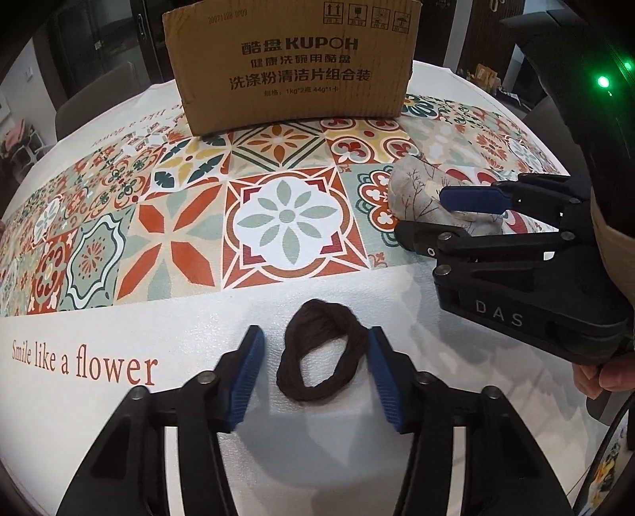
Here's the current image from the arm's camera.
- I want the one farther from the camera, the spot at pixel <358, 436> or the spot at pixel <293, 264>.
- The spot at pixel <293, 264> lies farther out.
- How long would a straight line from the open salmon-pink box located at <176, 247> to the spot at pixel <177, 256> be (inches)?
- I'd need a view that shows the open salmon-pink box, and this one doesn't.
- Where in the image do you see a brown cardboard box, and how far from the camera (in inches)?
- <294, 72>, 6.7 inches
- How much is the distance from the spot at pixel <353, 376> to the spot at pixel <131, 116> (inches)?
- That's roughly 21.5 inches.
